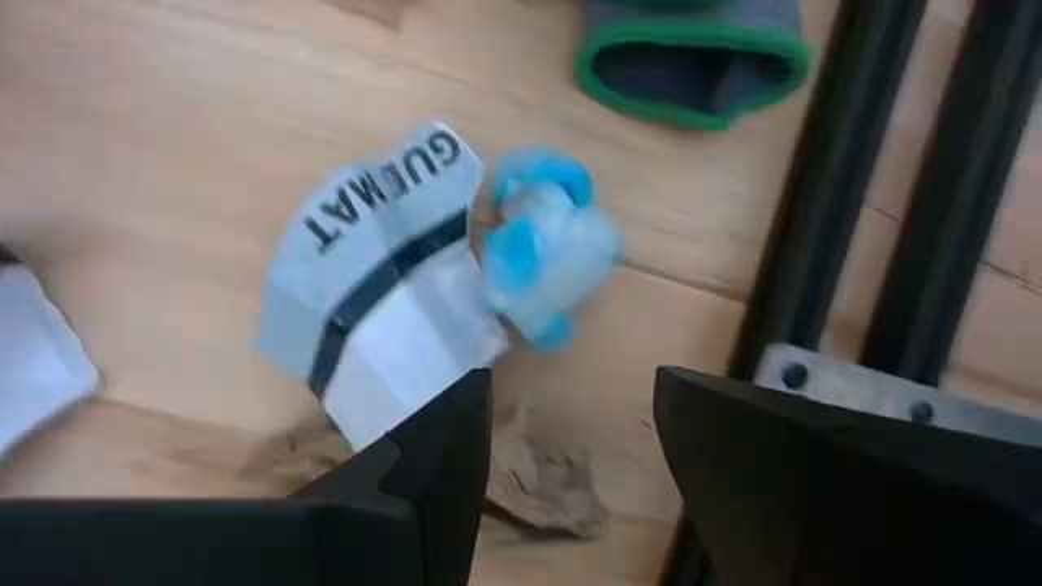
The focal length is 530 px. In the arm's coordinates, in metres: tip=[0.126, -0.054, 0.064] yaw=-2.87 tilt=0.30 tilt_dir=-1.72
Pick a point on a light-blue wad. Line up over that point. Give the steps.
Light-blue wad: at (546, 251)
Spot straight below the gripper: (532, 336)
Gap right in the picture ≈ 0.003 m
Gap up in the picture ≈ 0.027 m
Picture right, in the arm's axes = (cos(yaw), sin(yaw)) = (cos(-2.87), sin(-2.87)) = (-0.963, -0.268)
Picture up, in the arm's axes = (-sin(yaw), cos(yaw)) = (0.268, -0.963)
Move = gap right × picture right + gap up × picture up = 0.003 × (-0.963, -0.268) + 0.027 × (0.268, -0.963) = (0.004, -0.027) m
Target = tip + move = (0.126, -0.054) + (0.004, -0.027) = (0.130, -0.081) m
Distance to move = √(0.004² + (-0.027)²) = 0.027 m
Lined up already (within 0.02 m)? 0.027 ≥ 0.02, so no
